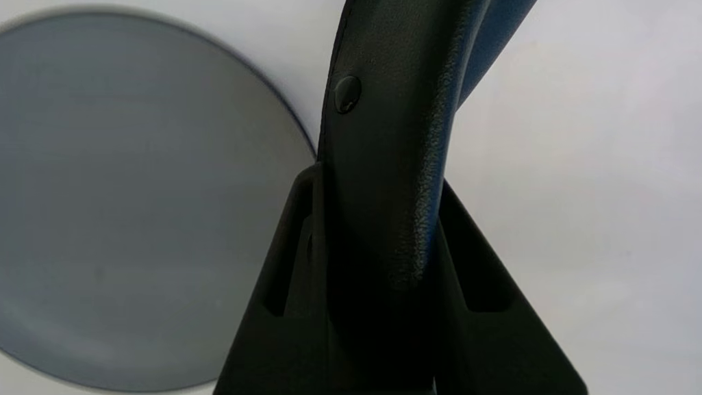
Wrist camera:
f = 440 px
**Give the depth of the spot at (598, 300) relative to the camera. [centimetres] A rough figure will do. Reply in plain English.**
The estimated depth of the spot at (598, 300) from the camera is 31 centimetres.

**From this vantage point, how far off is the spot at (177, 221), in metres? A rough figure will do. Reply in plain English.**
Along the camera's viewing axis, the spot at (177, 221) is 0.26 metres out.

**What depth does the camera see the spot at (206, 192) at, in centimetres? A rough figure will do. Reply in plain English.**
The spot at (206, 192) has a depth from the camera of 25 centimetres.

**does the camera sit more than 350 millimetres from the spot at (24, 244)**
no

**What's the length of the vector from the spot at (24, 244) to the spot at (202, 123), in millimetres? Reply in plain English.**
The Euclidean distance from the spot at (24, 244) to the spot at (202, 123) measures 128 millimetres.

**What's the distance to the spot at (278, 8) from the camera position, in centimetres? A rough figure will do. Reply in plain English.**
Measured from the camera, the spot at (278, 8) is 24 centimetres away.

